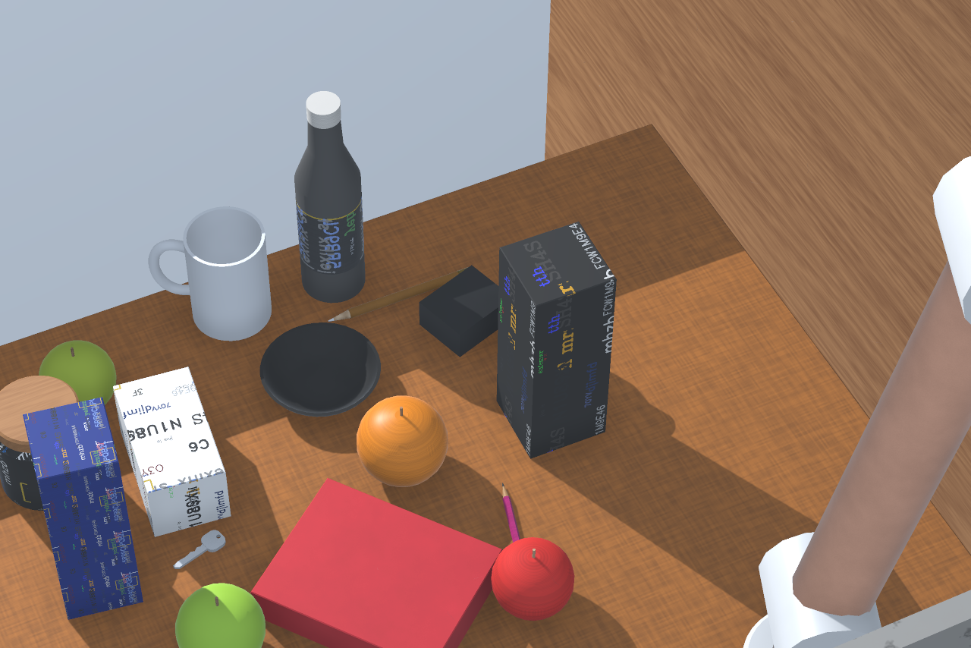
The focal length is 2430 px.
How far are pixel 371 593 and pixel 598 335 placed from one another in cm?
29.1

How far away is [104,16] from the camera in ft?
7.68

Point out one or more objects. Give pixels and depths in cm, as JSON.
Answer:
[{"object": "bowl", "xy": [320, 369], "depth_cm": 221.4}]

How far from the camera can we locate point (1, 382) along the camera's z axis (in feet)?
7.24

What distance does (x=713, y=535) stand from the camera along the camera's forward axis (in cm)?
210.2

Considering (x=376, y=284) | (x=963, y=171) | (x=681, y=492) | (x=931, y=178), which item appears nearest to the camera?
(x=963, y=171)

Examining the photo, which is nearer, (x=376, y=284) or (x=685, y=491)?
(x=685, y=491)

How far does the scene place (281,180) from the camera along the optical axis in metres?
2.62

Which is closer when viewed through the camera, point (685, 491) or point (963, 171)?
point (963, 171)

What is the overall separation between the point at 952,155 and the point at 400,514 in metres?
1.82

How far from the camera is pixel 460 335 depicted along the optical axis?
2207 mm

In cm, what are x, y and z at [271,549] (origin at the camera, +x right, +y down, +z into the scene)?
(-18.4, 19.4, 208.8)

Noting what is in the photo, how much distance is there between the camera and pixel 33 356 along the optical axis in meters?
2.23

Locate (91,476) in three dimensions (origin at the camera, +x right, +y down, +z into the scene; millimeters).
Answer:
(-310, 119, 1906)

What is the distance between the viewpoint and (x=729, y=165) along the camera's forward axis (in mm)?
3645

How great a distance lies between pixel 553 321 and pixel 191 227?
37.8 centimetres

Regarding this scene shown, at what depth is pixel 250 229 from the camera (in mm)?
2219

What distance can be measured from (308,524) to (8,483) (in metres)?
0.26
